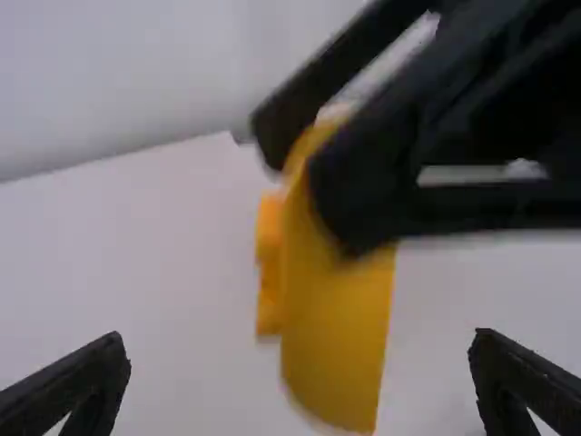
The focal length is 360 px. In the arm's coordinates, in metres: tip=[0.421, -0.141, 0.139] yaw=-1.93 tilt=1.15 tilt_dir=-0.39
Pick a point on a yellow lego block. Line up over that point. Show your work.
Yellow lego block: at (336, 349)
Spot straight below the gripper: (300, 350)
Error right in the image: about 0.004 m
Error up in the image: about -0.011 m
Image right, in the arm's axes = (cos(yaw), sin(yaw)) = (cos(-1.93), sin(-1.93)) = (-0.352, -0.936)
Image up, in the arm's axes = (-sin(yaw), cos(yaw)) = (0.936, -0.352)
Move = error right * image right + error up * image up = 0.004 * (-0.352, -0.936) + (-0.011) * (0.936, -0.352) = (-0.012, 0.000) m
New position = tip + move = (0.421, -0.141) + (-0.012, 0.000) = (0.409, -0.141) m
Distance to move = sqrt((-0.012)^2 + 0.000^2) = 0.012 m
Already lined up (within 0.02 m)? 0.012 < 0.02, so yes
